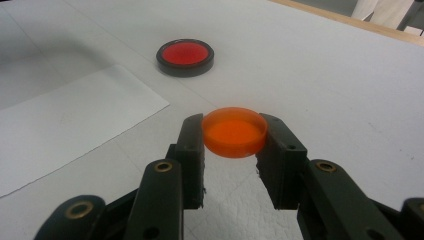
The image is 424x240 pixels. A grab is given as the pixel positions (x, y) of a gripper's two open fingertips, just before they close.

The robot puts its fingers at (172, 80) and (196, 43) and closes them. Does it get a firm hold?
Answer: Yes

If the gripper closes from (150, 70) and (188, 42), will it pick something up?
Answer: Yes

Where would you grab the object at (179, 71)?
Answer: [[148, 62], [222, 57]]

